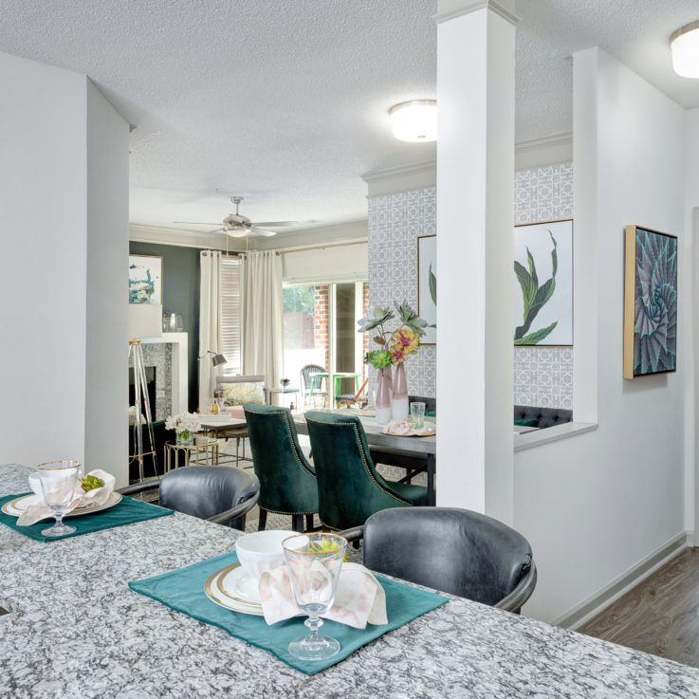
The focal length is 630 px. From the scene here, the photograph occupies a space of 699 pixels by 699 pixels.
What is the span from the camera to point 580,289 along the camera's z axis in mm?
2973

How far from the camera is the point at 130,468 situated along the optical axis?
546 centimetres

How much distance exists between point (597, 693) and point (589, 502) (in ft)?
7.59

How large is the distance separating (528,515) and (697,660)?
87 cm

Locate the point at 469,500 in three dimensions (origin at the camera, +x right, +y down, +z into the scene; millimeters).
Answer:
(417, 526, 2207)

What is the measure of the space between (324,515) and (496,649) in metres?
2.36

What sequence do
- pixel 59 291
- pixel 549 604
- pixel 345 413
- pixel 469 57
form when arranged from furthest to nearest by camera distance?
pixel 345 413, pixel 59 291, pixel 549 604, pixel 469 57

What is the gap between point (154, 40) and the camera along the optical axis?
2846mm

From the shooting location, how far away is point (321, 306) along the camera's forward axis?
27.5 ft

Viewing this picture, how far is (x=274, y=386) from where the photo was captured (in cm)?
848

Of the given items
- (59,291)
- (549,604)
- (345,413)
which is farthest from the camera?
(345,413)

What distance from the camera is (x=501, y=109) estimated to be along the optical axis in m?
2.21

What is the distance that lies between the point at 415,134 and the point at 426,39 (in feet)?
3.03

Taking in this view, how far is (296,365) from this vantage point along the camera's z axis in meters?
8.60

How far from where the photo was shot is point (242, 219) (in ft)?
18.7

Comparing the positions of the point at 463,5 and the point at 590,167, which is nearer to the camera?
the point at 463,5

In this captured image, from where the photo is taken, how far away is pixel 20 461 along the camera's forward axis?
118 inches

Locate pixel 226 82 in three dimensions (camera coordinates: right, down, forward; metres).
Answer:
(-0.64, -1.40, 3.31)

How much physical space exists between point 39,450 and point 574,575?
8.36 feet

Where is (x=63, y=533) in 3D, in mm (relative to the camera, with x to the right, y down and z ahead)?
(-591, 380, 1306)

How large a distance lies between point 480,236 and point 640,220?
1619mm

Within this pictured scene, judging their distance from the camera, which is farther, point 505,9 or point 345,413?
point 345,413
